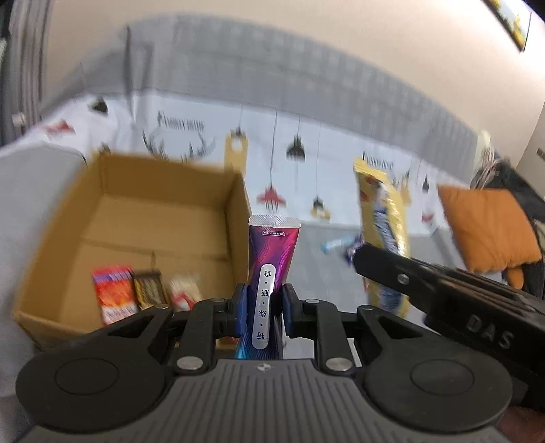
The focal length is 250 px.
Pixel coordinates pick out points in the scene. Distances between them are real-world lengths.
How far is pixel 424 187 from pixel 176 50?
0.990 metres

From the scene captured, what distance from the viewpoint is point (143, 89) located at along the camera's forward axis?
0.512 metres

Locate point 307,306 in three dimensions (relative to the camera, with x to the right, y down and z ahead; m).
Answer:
(0.017, 0.034, 0.106)

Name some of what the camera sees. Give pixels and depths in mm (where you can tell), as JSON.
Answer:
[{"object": "orange cushion", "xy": [487, 228]}, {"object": "yellow bar", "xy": [381, 218]}, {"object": "patterned white cloth", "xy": [306, 163], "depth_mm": 690}, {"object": "red packet", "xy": [113, 292], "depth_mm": 302}, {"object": "open cardboard box", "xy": [163, 208], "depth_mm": 476}, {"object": "brown packet", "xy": [149, 288], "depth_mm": 325}]

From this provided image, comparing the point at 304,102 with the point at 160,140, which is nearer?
the point at 160,140

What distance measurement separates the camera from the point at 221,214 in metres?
0.515

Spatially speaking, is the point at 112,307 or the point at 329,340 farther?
the point at 112,307

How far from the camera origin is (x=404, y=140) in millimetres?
775

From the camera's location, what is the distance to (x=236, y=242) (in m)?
0.423

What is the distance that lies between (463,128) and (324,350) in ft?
4.143

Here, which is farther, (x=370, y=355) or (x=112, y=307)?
(x=112, y=307)

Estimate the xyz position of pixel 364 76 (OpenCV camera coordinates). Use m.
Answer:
(0.311, -0.489, 0.664)

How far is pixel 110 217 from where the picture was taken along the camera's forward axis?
0.409 meters

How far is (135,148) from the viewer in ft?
1.781

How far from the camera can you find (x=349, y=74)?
652mm

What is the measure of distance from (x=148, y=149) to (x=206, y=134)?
153mm

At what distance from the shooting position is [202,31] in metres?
0.514

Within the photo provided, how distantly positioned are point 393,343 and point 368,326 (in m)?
0.014
